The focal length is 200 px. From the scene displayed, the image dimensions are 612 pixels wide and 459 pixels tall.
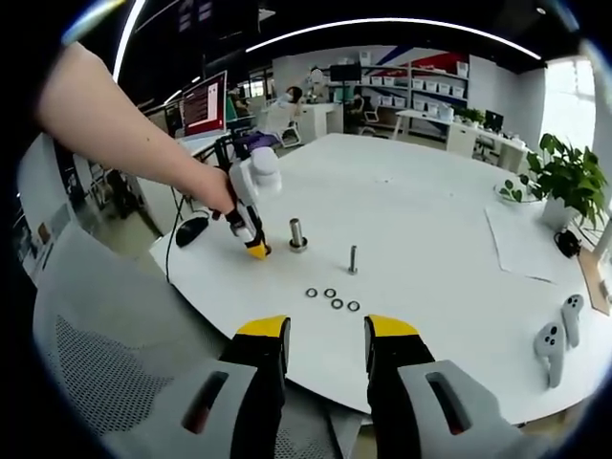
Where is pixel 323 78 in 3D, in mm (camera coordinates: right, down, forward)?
(158, -4134, 4380)

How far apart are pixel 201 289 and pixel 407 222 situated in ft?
1.526

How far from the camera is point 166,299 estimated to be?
0.315m

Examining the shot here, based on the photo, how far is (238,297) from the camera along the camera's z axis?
0.316m

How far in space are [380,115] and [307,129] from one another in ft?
8.799

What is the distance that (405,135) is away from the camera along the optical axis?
14.892 feet

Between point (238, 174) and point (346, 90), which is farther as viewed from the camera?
point (346, 90)

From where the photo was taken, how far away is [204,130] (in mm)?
695

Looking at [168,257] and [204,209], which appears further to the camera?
[204,209]

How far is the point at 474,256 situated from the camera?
334mm

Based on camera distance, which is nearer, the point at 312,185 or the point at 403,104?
the point at 312,185

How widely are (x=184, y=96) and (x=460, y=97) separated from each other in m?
6.034

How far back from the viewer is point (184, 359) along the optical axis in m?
0.225

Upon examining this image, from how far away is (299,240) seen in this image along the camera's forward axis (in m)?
0.388

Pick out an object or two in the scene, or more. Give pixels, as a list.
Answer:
- leafy green potted plant (559, 177)

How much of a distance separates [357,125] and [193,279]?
16.713 ft

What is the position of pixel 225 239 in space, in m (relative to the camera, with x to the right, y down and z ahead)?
(-0.219, 0.020, 0.445)

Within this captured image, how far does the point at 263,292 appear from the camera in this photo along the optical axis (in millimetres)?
324
